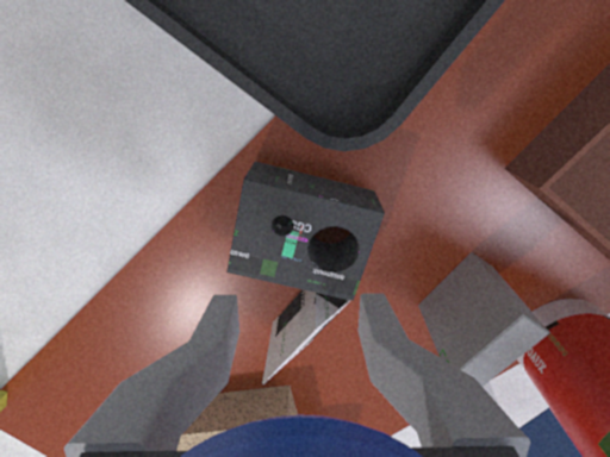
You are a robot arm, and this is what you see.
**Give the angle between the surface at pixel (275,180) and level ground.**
89 degrees

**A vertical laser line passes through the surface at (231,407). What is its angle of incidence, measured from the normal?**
90 degrees

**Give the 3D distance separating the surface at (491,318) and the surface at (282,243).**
11.1 centimetres

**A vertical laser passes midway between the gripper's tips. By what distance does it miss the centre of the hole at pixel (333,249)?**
1.6 centimetres

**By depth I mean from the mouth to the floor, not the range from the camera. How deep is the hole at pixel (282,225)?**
1.3 centimetres

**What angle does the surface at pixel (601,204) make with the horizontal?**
0 degrees

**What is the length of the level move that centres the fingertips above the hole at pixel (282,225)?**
2.0 centimetres

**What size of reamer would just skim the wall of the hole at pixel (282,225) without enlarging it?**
1.2 centimetres

